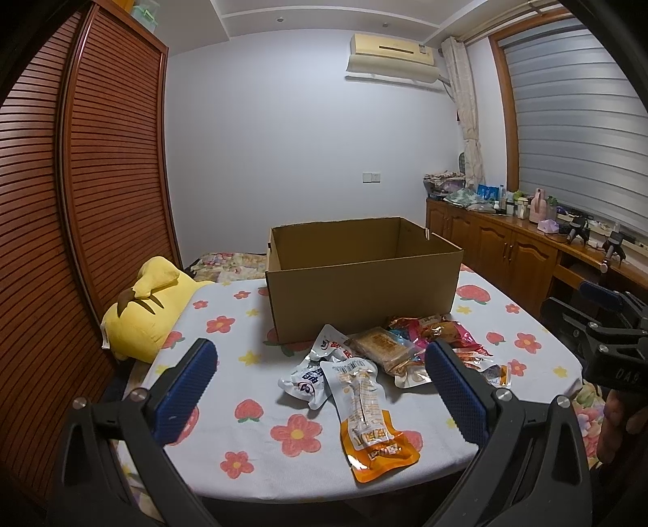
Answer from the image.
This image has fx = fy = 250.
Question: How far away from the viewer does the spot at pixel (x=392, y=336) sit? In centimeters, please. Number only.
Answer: 32

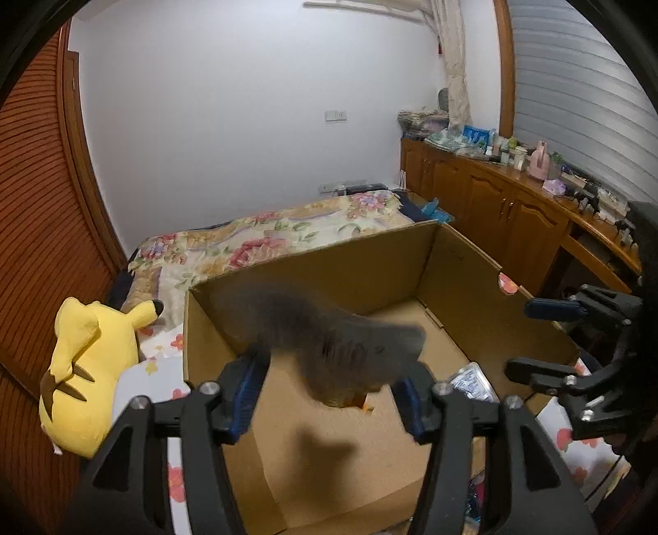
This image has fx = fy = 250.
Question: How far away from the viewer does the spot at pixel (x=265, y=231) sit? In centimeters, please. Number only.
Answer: 110

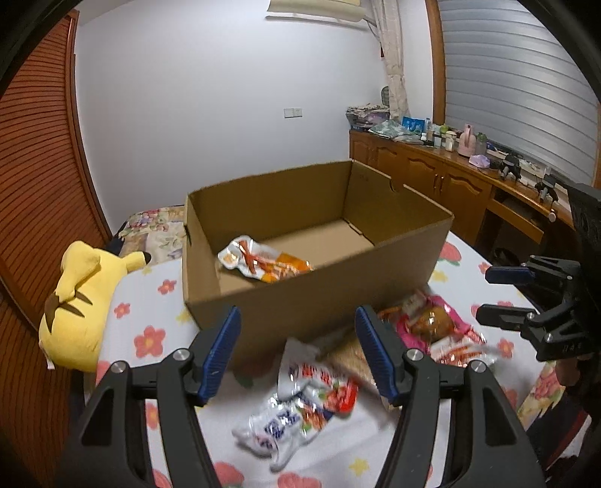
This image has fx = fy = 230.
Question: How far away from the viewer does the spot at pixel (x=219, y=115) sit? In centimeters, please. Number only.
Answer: 159

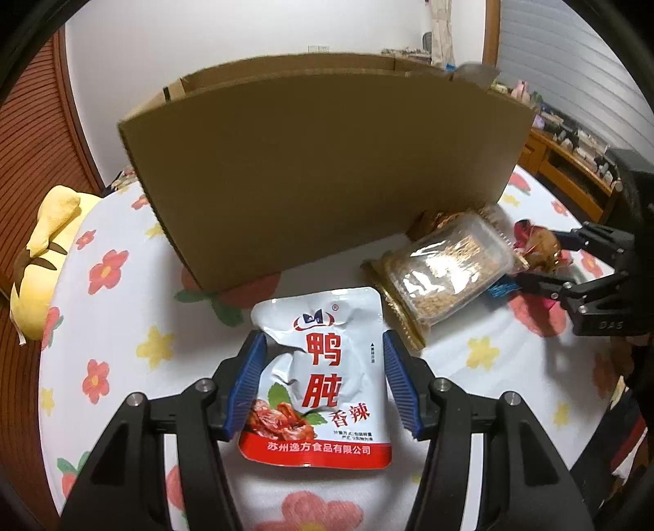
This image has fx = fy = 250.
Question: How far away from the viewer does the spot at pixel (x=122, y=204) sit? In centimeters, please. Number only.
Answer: 24

